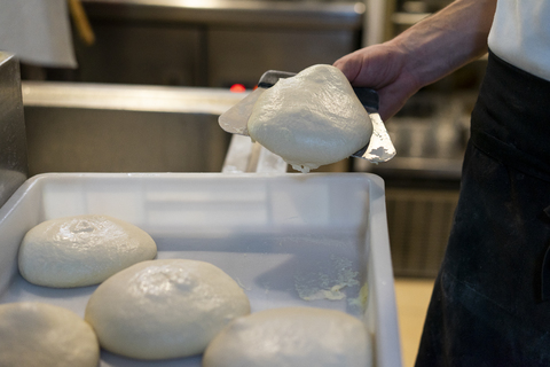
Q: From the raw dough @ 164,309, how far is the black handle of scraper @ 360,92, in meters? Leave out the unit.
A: 0.422
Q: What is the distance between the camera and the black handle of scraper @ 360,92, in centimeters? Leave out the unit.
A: 94.9
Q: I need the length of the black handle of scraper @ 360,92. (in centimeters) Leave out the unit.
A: 14.9
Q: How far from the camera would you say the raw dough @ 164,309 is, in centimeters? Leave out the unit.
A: 66.0
